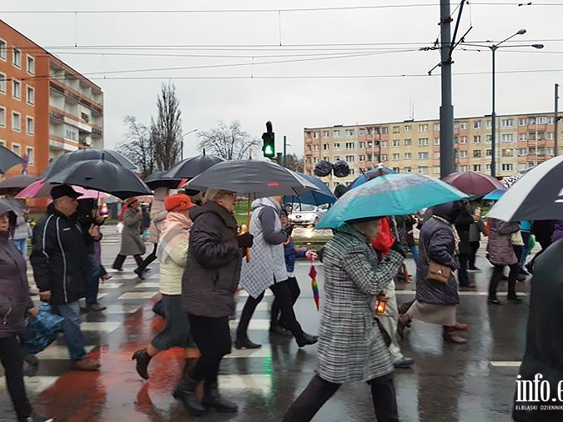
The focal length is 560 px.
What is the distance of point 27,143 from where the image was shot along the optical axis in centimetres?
5017

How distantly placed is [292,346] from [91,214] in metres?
2.86

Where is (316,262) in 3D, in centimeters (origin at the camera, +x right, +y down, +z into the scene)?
(91, 133, 1450)

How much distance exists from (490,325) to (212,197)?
4.67 meters

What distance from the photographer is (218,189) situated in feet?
14.0

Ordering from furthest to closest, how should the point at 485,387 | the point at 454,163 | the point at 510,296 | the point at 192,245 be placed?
the point at 454,163, the point at 510,296, the point at 485,387, the point at 192,245

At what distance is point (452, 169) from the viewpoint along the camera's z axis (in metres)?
12.7

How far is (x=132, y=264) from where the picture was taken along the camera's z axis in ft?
46.6

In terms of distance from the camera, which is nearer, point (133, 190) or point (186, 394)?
point (186, 394)

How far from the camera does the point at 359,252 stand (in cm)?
350

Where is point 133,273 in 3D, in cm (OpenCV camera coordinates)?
(-328, 140, 1233)

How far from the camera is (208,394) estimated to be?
453 cm

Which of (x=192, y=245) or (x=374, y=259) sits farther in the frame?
(x=192, y=245)

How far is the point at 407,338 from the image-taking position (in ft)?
22.2

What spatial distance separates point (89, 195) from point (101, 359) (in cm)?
255

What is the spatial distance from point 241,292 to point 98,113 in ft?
228

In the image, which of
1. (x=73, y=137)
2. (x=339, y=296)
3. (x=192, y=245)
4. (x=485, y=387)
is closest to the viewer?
(x=339, y=296)

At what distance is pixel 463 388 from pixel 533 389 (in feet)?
9.71

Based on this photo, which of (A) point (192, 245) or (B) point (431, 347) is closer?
(A) point (192, 245)

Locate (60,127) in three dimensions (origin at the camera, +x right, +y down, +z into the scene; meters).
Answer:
(-23.33, -8.84, 58.45)

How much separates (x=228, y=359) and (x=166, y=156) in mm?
44601

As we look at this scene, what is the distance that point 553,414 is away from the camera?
2232 millimetres

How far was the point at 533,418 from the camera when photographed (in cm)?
235
